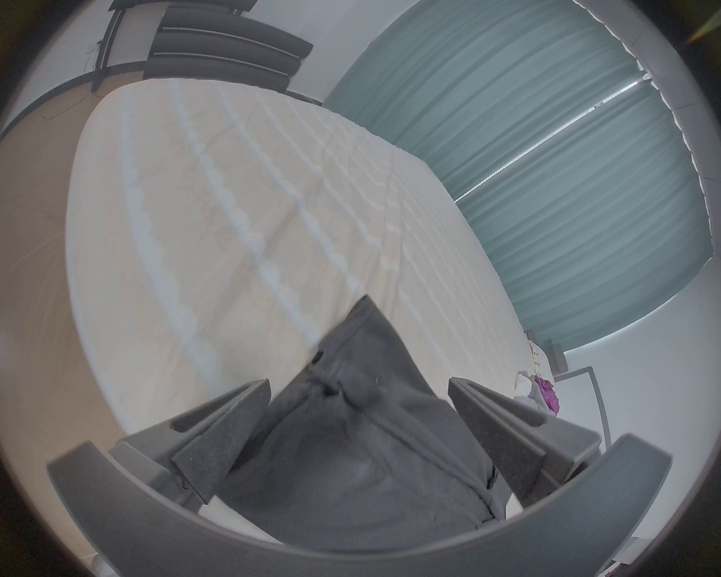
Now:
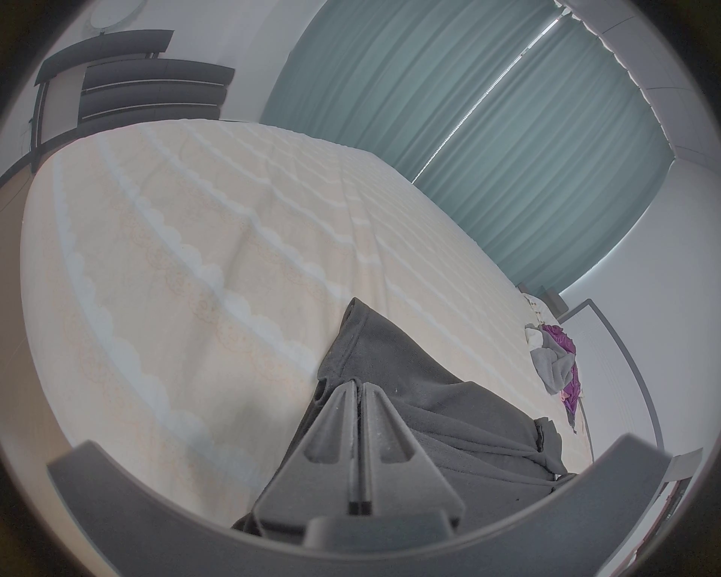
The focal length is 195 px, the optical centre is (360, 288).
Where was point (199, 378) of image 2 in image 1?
[225, 320]
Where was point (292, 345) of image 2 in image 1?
[305, 317]
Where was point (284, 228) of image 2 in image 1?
[324, 218]
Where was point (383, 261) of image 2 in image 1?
[402, 270]
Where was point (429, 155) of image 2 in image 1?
[479, 179]
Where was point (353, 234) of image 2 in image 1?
[382, 238]
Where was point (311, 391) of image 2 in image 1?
[309, 356]
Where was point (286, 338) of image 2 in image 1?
[302, 310]
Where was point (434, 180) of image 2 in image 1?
[477, 205]
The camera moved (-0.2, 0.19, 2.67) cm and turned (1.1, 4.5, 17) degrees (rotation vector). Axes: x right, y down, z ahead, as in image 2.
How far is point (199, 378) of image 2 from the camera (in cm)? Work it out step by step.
In image 1: (225, 320)
Lens distortion: too large to triangulate
Depth ≈ 8.3 cm
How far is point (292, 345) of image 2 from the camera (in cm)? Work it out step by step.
In image 1: (305, 317)
Lens distortion: small
With the camera's turn undone = (305, 317) rotated by (-1.1, -4.5, -17) degrees = (300, 339)
Disparity in x = 300 − 292 = 8 px, too small to triangulate
Depth ≈ 13.0 cm
